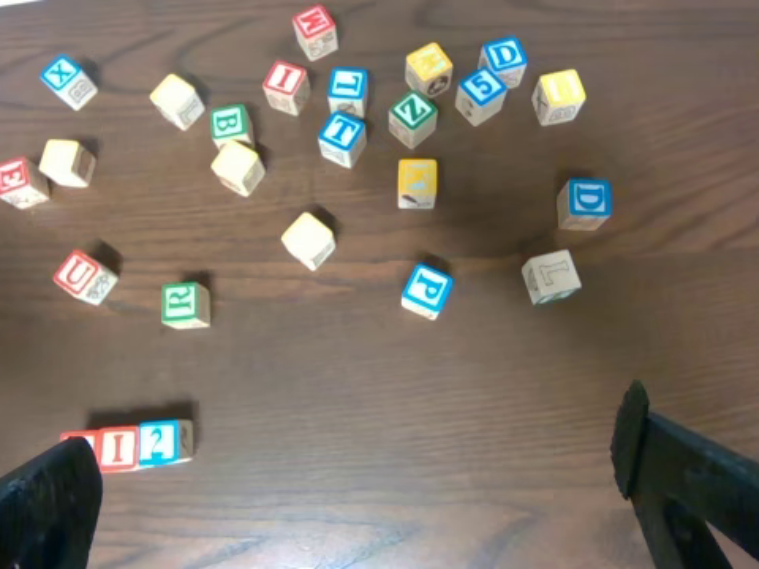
(1) From which side of the photo should a sideways-moving cover start so that the red-edged block at 117,437 stays visible longer than the cube at 549,269, left or right?
Solution: Right
(2) Suppose I flip the picture like a mirror. Where does the red-edged block at 117,437 land relative to the yellow block at 430,62: right or left?
Solution: Right
(3) Dragging the mouse pointer from the yellow block at 430,62 to the cube at 549,269 in this image, which way would it move, left or right?
Solution: Right
